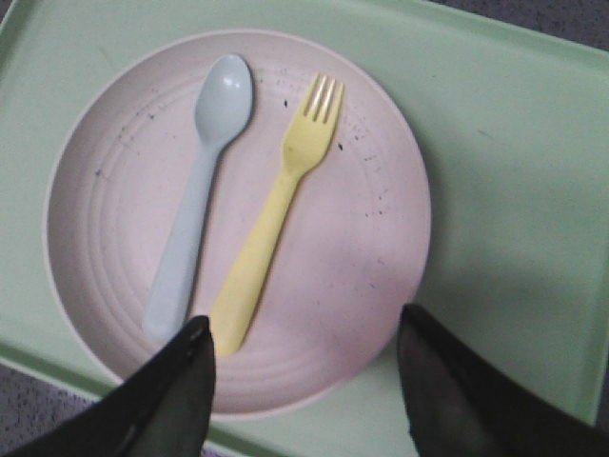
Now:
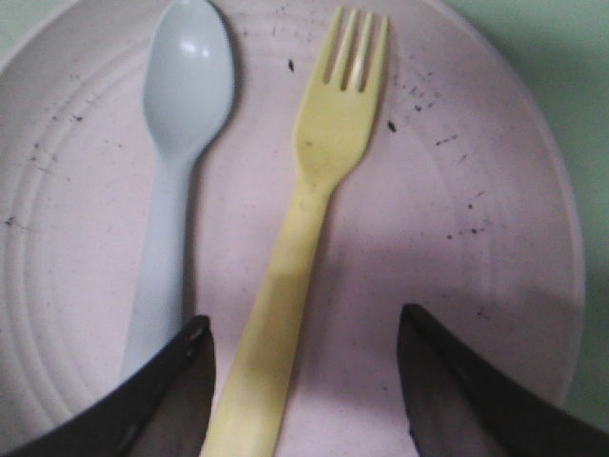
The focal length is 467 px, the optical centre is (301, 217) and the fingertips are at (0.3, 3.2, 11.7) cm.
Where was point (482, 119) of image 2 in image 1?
[390, 147]
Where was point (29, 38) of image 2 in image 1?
[136, 63]
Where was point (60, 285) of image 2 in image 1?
[122, 218]
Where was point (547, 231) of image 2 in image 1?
[417, 213]
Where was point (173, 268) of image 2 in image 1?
[199, 212]
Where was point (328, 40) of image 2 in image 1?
[309, 91]
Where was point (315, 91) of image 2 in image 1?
[298, 120]
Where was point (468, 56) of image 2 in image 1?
[384, 110]
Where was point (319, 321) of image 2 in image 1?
[283, 257]
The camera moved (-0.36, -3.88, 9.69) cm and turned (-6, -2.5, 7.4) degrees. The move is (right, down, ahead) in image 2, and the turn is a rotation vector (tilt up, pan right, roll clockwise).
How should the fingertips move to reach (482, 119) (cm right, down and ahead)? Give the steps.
Match in image 1: (390, 147)
Lens distortion: small
Without the rotation = (390, 147) rotated by (6, 2.5, -7.4) degrees = (400, 83)
Shift in x = 400 - 482 = -82 px
Pixels from centre = 400 - 301 = 99 px
Depth = (focal length * move right - pixels from centre * move ahead) / shift = (467 * (-0.36) - 99 * 9.69) / (-82) = (-168.12 - 959.31) / (-82) = -1127.43 / (-82) = 13.7 cm
Right of the camera = (x - centre x) * depth / focal length = (482 - 301) * 13.7 / 467 = 5.3 cm
Down from the camera = (y - centre y) * depth / focal length = (119 - 217) * 13.7 / 467 = -2.9 cm
From the fingertips = (right, down, depth) - fingertips = (5.3, -2.9, 13.7) - (0.3, 3.2, 11.7) = (5.0, -6.1, 2.0) cm
Between the fingers? no
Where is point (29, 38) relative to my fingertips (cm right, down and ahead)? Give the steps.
Match in image 1: (136, 63)
Lens distortion: small
Without the rotation = (136, 63) rotated by (6, 2.5, -7.4) degrees = (131, 32)
Shift in x = 131 - 29 = 102 px
Pixels from centre = 131 - 301 = -170 px
Depth = (focal length * move right - pixels from centre * move ahead) / shift = (467 * (-0.36) - (-170) * 9.69) / 102 = (-168.12 - (-1647.3)) / 102 = 1479.18 / 102 = 14.5 cm
Right of the camera = (x - centre x) * depth / focal length = (29 - 301) * 14.5 / 467 = -8.4 cm
Down from the camera = (y - centre y) * depth / focal length = (38 - 217) * 14.5 / 467 = -5.6 cm
From the fingertips = (right, down, depth) - fingertips = (-8.4, -5.6, 14.5) - (0.3, 3.2, 11.7) = (-8.7, -8.8, 2.8) cm
Between the fingers? no
